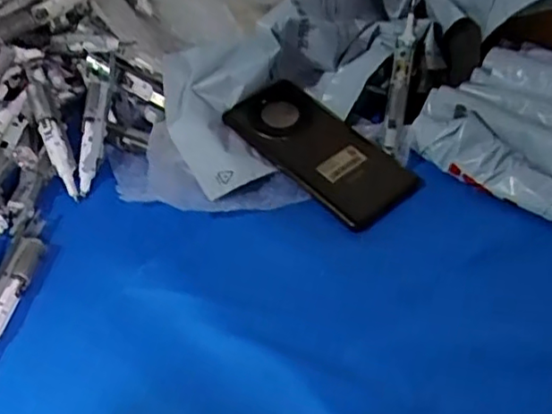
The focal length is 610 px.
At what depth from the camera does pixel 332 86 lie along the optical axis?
1.831 ft

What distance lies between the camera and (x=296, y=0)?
52.2 centimetres

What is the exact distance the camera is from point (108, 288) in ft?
1.506

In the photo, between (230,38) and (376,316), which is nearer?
(376,316)

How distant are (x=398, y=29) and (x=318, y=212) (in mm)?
197

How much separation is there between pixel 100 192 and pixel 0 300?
12.2 centimetres

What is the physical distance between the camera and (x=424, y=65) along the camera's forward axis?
1.749 ft

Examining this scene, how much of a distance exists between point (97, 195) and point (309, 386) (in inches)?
9.82

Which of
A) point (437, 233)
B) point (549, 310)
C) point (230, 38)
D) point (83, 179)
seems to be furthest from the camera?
point (230, 38)

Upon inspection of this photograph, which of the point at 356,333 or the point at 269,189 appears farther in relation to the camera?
the point at 269,189

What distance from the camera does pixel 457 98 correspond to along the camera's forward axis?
19.60 inches

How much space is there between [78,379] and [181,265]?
0.340ft

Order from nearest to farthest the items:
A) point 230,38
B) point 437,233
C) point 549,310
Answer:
point 549,310, point 437,233, point 230,38

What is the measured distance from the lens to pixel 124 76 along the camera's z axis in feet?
1.841

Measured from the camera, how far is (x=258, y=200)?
48.9 cm

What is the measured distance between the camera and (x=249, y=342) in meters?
0.407

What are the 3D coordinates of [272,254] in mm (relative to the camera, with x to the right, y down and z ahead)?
(-2, 35, 458)

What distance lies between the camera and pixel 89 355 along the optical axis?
0.428 m

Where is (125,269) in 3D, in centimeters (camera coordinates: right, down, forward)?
(-11.2, 4.7, 46.5)

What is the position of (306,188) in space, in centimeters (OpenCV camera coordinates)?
(2.5, -1.5, 49.3)

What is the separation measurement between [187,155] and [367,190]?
0.487ft

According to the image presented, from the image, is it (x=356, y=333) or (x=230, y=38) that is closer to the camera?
(x=356, y=333)

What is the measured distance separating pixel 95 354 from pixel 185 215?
11.9 centimetres
